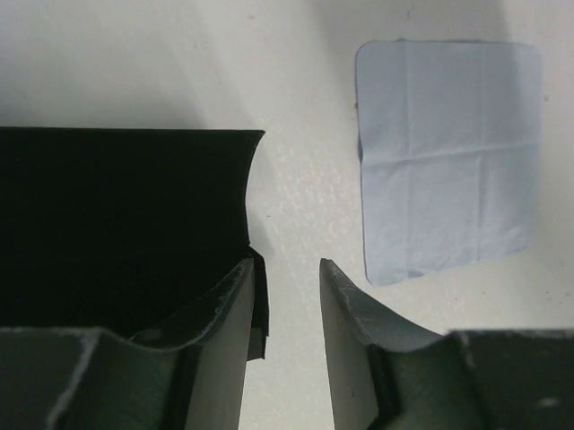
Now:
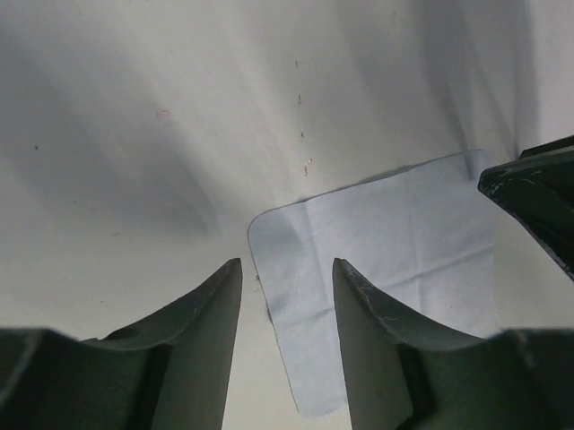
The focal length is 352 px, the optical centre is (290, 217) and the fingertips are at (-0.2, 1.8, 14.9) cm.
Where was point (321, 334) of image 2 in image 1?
[398, 187]
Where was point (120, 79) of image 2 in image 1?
out of view
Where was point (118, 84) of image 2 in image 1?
out of view
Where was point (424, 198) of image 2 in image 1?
[491, 75]
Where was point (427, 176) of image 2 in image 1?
[494, 55]
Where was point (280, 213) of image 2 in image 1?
[383, 47]
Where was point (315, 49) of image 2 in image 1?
out of view
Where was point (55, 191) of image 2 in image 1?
out of view
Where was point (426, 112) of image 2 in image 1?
out of view
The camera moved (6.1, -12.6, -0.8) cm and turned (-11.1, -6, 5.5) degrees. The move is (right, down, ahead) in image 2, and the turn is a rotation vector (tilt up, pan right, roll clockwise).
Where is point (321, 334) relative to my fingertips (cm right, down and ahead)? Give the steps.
Match in image 1: (398, 187)
Lens distortion: small
Without the rotation = (398, 187) rotated by (11.1, 6, -5.5) degrees = (438, 101)
Shift in y = 101 - 334 = -233 px
Pixels from centre = 101 - 217 = -116 px
Depth = (focal length * move down - pixels from centre * move ahead) / shift = (352 * (-12.6) - (-116) * (-0.8)) / (-233) = (-4435.2 - 92.8) / (-233) = -4528 / (-233) = 19.4 cm
Right of the camera = (x - centre x) * depth / focal length = (321 - 290) * 19.4 / 352 = 1.7 cm
Down from the camera = (y - centre y) * depth / focal length = (334 - 217) * 19.4 / 352 = 6.4 cm
Offset = (right, down, depth) - fingertips = (1.7, 6.4, 19.4) - (-0.2, 1.8, 14.9) = (1.9, 4.6, 4.5) cm
Between the fingers? no
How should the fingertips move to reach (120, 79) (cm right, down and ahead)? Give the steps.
Match in image 1: out of view, so can't triangulate
Depth: about 13.1 cm
Right of the camera = (x - centre x) * depth / focal length = (120 - 290) * 13.1 / 352 = -6.3 cm
Down from the camera = (y - centre y) * depth / focal length = (79 - 217) * 13.1 / 352 = -5.1 cm
Offset = (right, down, depth) - fingertips = (-6.3, -5.1, 13.1) - (-0.2, 1.8, 14.9) = (-6.1, -6.9, -1.8) cm
Between the fingers? no
